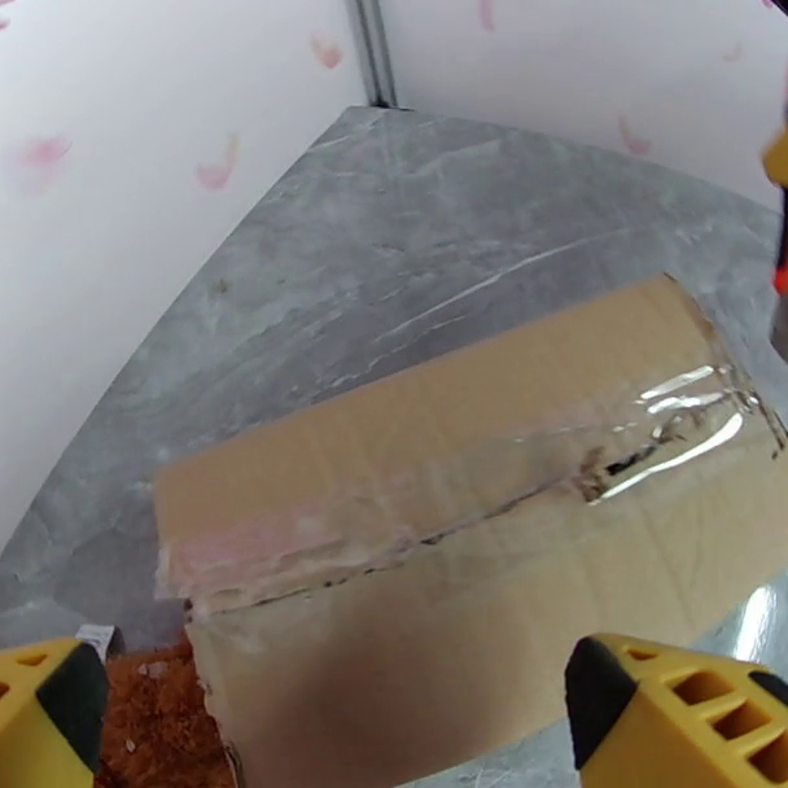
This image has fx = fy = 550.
Could you tell me how far to the left or right the box @ x=393, y=559 is from the fingers, in millimetres? No need to be exact. Just the number. Use signs: + is right. +14
From the fingertips, how far forward (along the gripper axis) is the box @ x=393, y=559, in millimetres? No need to be exact. Just the number. 64
